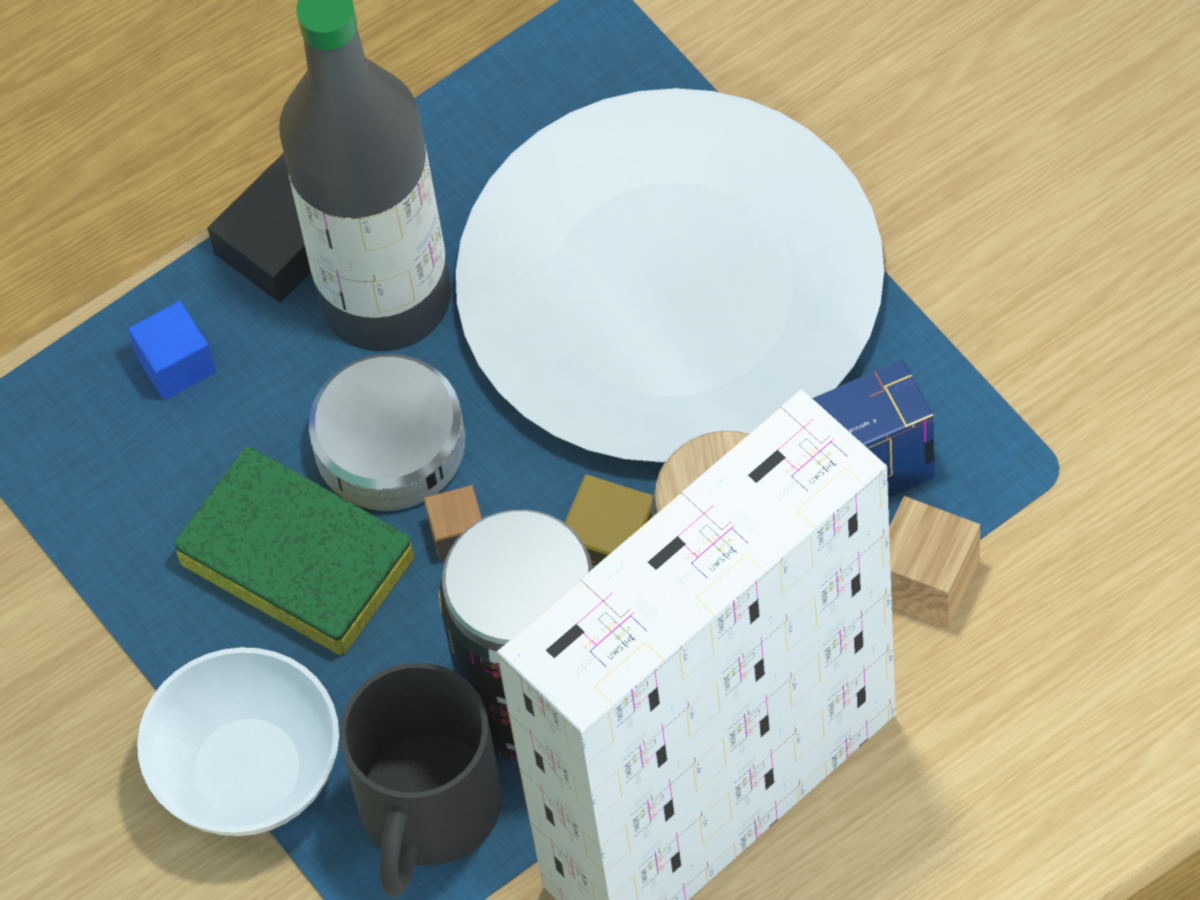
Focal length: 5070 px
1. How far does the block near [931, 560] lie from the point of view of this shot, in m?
Approximately 2.74 m
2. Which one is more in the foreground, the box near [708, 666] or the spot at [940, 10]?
The box near [708, 666]
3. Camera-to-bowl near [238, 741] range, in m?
Approximately 2.76 m
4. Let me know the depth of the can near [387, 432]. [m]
Approximately 2.81 m
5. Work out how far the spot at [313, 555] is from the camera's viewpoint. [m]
Approximately 2.79 m
